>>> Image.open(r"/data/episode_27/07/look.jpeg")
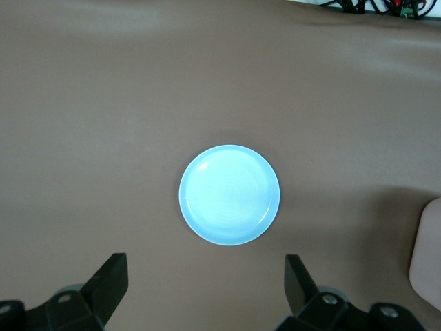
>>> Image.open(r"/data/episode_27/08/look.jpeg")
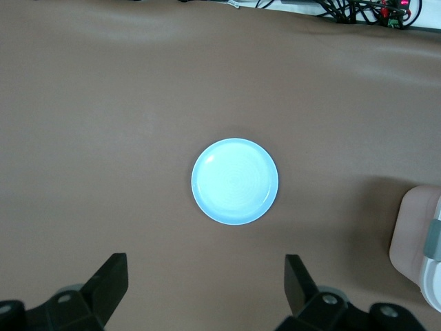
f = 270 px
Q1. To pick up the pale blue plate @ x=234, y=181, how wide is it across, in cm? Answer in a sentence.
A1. The real-world width of the pale blue plate @ x=234, y=181 is close to 18.8 centimetres.

